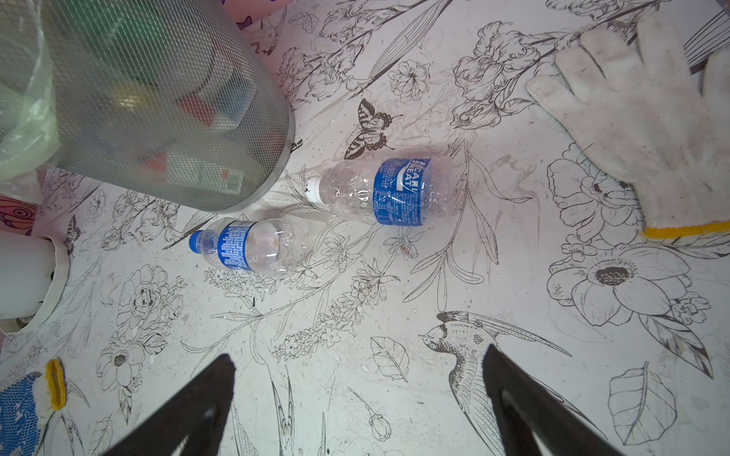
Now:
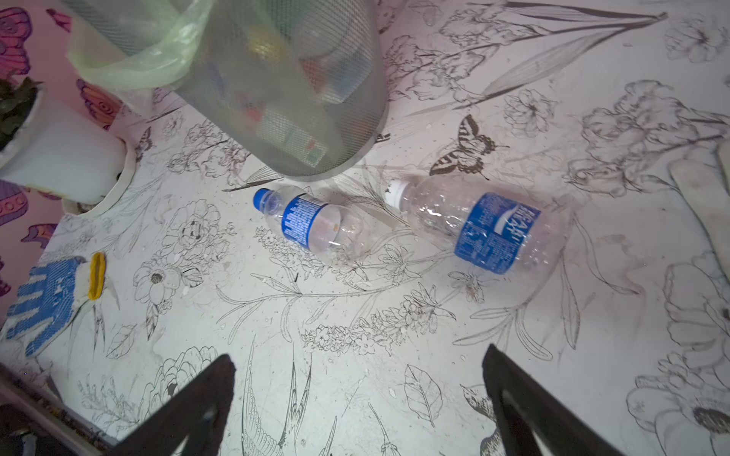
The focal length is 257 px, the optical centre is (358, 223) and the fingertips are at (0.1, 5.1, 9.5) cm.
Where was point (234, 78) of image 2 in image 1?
[118, 138]
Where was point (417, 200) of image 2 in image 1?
[332, 188]
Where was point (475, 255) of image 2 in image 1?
[391, 216]
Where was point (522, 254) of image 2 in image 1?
[424, 200]
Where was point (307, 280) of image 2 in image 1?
[264, 300]
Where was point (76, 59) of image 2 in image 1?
out of view
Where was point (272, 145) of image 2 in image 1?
[189, 187]
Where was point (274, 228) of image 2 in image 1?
[217, 264]
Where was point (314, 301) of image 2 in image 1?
[275, 317]
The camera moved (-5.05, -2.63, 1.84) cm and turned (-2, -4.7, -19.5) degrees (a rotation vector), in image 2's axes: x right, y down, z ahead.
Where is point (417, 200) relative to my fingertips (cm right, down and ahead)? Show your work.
In image 1: (332, 188)
Lens distortion: small
With the camera's turn undone = (332, 188) rotated by (2, 4.7, 19.5) degrees = (367, 176)
Shift in x = 367 - 417 = -50 px
Pixels from centre = 367 - 358 = 9 px
Depth = (focal length * move right - pixels from centre * move ahead) / shift = (257 * (-5.05) - 9 * 1.84) / (-50) = (-1297.85 - 16.56) / (-50) = -1314.41 / (-50) = 26.3 cm
Right of the camera ~ 6.1 cm
Down from the camera ~ -2.2 cm
From the fingertips = (right, down, depth) - fingertips = (6.1, -2.2, 26.3) - (0.1, 5.1, 9.5) = (6.0, -7.3, 16.8) cm
Between the fingers? no
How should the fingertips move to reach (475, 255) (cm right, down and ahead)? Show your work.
In image 1: (391, 216)
Lens distortion: small
With the camera's turn undone = (391, 216) rotated by (2, 4.7, 19.5) degrees = (414, 222)
Shift in x = 414 - 475 = -61 px
Pixels from centre = 414 - 358 = 56 px
Depth = (focal length * move right - pixels from centre * move ahead) / shift = (257 * (-5.05) - 56 * 1.84) / (-61) = (-1297.85 - 103.04) / (-61) = -1400.89 / (-61) = 23.0 cm
Right of the camera ~ 10.5 cm
Down from the camera ~ 2.6 cm
From the fingertips = (right, down, depth) - fingertips = (10.5, 2.6, 23.0) - (0.1, 5.1, 9.5) = (10.4, -2.5, 13.5) cm
Between the fingers? no
